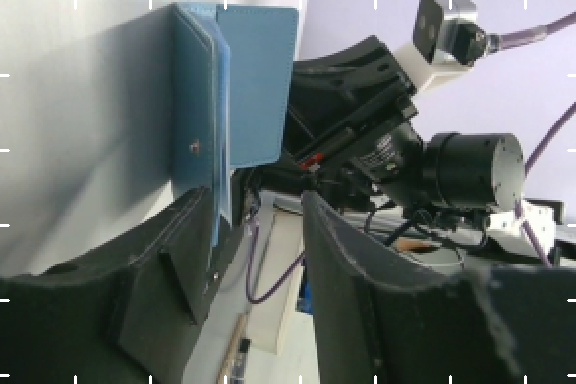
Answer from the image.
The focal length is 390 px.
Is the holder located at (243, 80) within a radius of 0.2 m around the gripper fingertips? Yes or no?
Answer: yes
